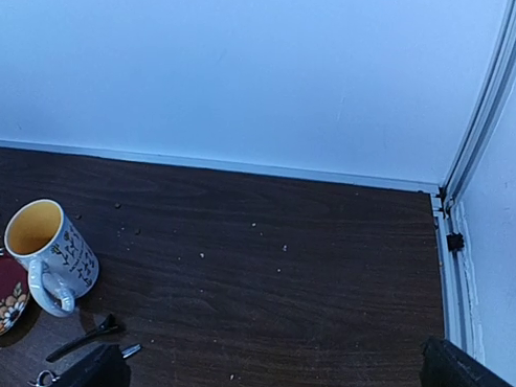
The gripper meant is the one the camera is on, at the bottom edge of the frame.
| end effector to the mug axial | 229 mm |
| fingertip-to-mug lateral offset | Left by 262 mm |
